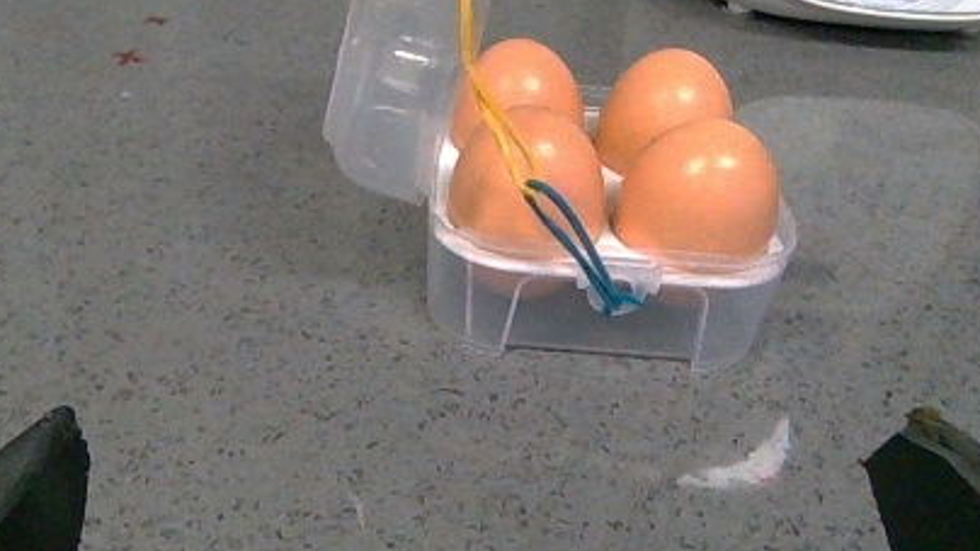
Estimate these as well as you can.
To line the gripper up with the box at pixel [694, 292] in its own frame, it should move 6.9 centimetres right and 6.7 centimetres down.
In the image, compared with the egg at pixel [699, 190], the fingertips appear lower.
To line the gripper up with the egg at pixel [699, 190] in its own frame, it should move 6.9 centimetres right and 4.2 centimetres down.
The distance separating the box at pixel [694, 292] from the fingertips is 16.3 centimetres.
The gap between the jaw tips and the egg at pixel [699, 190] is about 16.2 centimetres.
